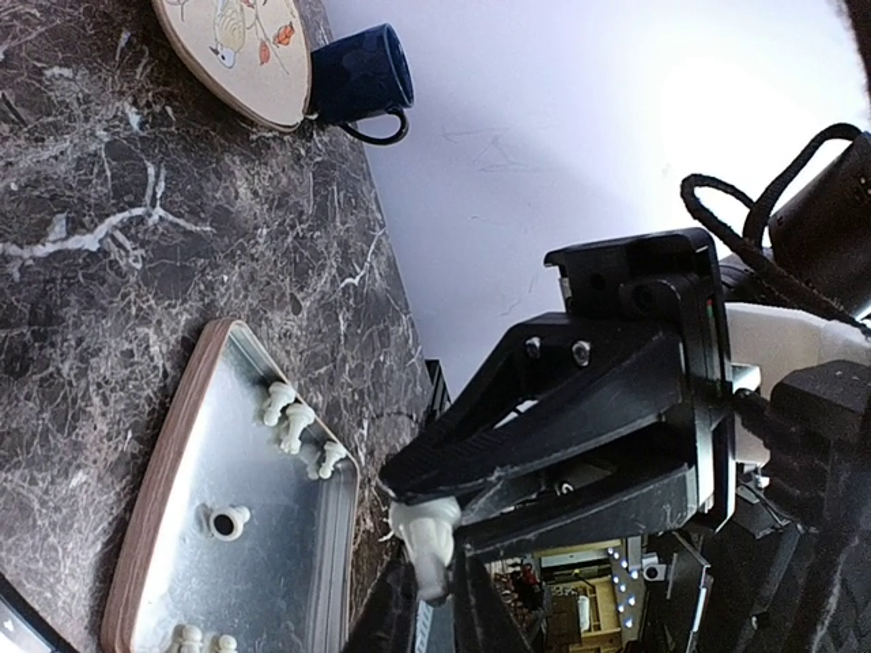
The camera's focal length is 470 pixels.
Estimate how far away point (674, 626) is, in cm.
63.9
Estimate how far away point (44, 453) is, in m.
0.114
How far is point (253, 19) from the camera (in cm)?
27.7
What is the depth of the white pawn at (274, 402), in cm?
26.2
